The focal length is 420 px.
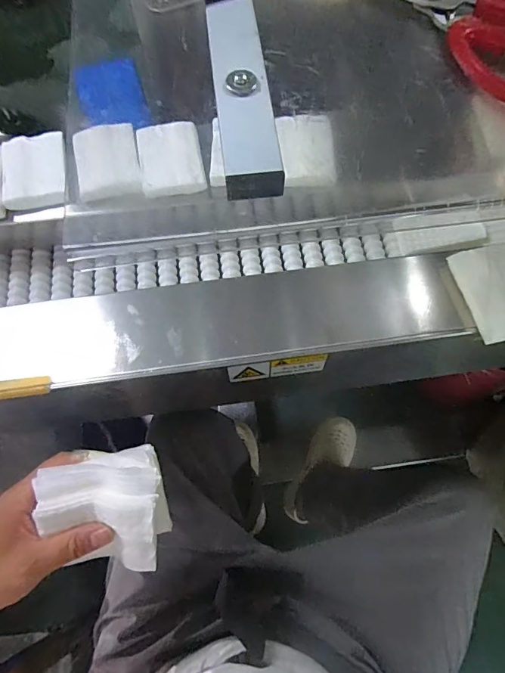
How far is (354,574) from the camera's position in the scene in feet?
1.804

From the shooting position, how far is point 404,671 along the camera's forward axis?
1.638ft

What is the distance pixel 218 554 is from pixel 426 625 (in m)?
0.275

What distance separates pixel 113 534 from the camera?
0.362 meters

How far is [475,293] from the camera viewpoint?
1.389 ft

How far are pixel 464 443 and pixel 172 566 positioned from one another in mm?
901

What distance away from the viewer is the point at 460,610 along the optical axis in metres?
0.548

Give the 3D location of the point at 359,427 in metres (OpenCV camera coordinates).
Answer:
(0.314, 0.267, 1.235)

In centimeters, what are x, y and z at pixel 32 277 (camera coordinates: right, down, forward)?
(-28.0, -7.6, 53.6)

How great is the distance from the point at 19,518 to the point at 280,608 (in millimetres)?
331

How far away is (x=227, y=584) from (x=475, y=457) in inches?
33.06

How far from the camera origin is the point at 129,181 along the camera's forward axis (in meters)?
0.485

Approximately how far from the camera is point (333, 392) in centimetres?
116.5

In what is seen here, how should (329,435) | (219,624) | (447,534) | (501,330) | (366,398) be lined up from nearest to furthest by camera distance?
1. (501,330)
2. (219,624)
3. (447,534)
4. (329,435)
5. (366,398)

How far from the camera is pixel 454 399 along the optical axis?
45.29 inches

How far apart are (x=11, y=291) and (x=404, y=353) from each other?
92.9 centimetres

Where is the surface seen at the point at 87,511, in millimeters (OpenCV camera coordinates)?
(-141, 149, 359)

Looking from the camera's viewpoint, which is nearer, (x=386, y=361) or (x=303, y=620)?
(x=303, y=620)

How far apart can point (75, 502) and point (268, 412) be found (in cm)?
84.8

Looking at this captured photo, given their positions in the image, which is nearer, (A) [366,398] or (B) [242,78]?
(B) [242,78]

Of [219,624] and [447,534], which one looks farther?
[447,534]

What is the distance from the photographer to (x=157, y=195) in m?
0.479

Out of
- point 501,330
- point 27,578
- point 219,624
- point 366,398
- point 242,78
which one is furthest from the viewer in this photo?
point 366,398
